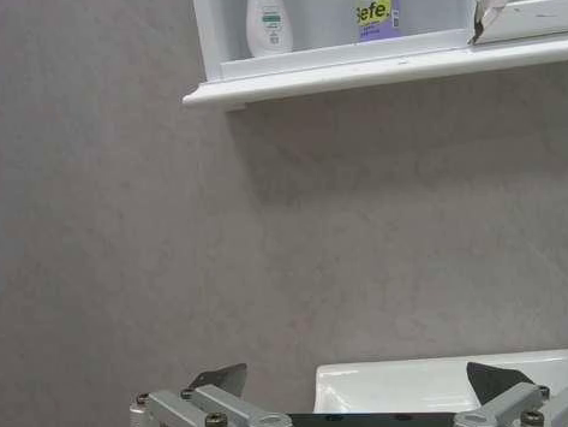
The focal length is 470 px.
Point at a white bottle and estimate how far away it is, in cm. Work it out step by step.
Location: (268, 28)
Edge pixels: (248, 13), (285, 9)
Size in pixels = √((285 − 248)² + (13 − 9)²) = 37 px
True size ≈ 3.9 cm
Depth = focal length × true size / size in pixels = 470 × 3.9 / 37 = 49.5 cm
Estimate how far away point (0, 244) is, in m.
0.689
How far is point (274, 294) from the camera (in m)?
0.665
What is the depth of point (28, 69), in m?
0.615
